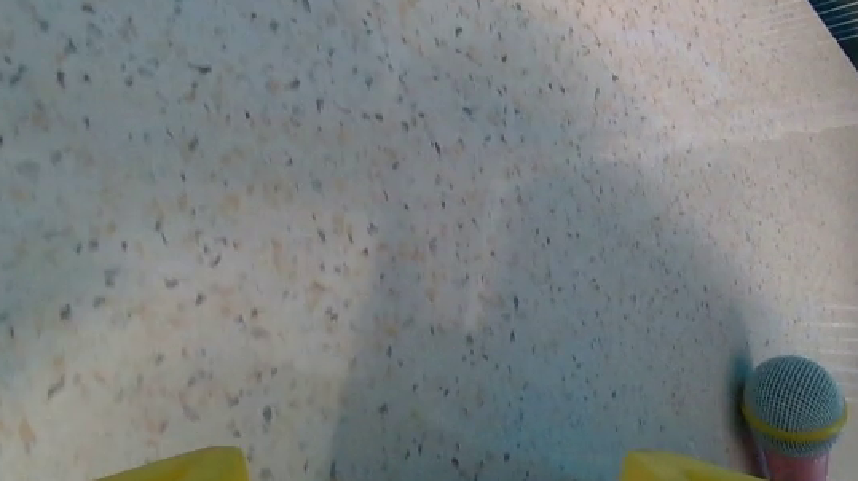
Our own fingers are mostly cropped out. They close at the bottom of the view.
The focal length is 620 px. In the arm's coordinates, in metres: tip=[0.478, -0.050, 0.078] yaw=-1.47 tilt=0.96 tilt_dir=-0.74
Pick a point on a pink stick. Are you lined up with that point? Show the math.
Pink stick: at (791, 429)
Going straight down, the gripper lands at: (224, 426)
Offset right in the picture ≈ 0.324 m
Offset up in the picture ≈ -0.037 m
Picture right, in the arm's axes = (cos(yaw), sin(yaw)) = (cos(-1.47), sin(-1.47)) = (0.101, -0.995)
Picture up, in the arm's axes = (-sin(yaw), cos(yaw)) = (0.995, 0.101)
Move = offset right · picture right + offset up · picture up = 0.324 · (0.101, -0.995) + (-0.037) · (0.995, 0.101) = (-0.004, -0.326) m
Target = tip + move = (0.478, -0.050) + (-0.004, -0.326) = (0.474, -0.376) m
Distance to move = √((-0.004)² + (-0.326)²) = 0.326 m
Lined up (within 0.02 m)? 0.326 ≥ 0.02, so no
